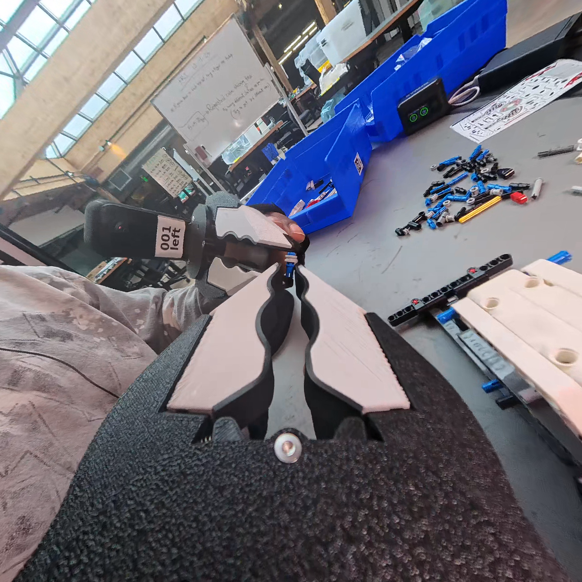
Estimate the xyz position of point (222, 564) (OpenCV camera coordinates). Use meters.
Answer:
(-0.011, 0.042, 0.038)

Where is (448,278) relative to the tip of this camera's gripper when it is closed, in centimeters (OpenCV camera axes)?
(14.3, 0.3, 6.9)

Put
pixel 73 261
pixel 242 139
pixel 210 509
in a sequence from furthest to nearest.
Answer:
pixel 73 261
pixel 242 139
pixel 210 509

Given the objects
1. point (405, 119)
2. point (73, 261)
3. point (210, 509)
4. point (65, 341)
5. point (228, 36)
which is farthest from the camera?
point (73, 261)

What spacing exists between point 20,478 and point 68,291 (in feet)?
0.708

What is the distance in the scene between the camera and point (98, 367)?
0.268 metres

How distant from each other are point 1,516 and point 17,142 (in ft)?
20.158

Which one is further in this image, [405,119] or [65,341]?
[405,119]

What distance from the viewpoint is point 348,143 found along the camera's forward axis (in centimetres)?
42.6

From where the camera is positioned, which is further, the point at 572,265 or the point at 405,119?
the point at 405,119

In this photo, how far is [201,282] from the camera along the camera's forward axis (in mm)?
239

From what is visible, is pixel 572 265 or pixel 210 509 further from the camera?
pixel 572 265

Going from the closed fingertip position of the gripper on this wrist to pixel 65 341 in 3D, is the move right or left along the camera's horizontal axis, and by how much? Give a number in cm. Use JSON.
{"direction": "left", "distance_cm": 24.7}

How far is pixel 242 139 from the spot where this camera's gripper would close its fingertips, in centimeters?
302.5

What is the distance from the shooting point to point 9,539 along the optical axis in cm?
15.6

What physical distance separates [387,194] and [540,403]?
35.1 centimetres

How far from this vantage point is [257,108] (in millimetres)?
2114

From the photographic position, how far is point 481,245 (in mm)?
223

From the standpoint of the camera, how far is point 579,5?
1.877 metres

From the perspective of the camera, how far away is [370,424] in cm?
6.1

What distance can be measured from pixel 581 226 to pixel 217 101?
8.343 ft

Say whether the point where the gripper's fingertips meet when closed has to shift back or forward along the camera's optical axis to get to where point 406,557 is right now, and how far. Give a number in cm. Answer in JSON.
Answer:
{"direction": "back", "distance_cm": 11.4}

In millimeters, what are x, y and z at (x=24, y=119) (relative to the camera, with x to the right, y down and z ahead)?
(-4154, -2669, 3809)

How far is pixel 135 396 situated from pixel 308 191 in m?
0.654

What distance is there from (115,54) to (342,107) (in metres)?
5.278

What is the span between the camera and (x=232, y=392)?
0.067m

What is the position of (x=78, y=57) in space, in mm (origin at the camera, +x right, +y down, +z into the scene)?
(-3194, -3509, 3673)
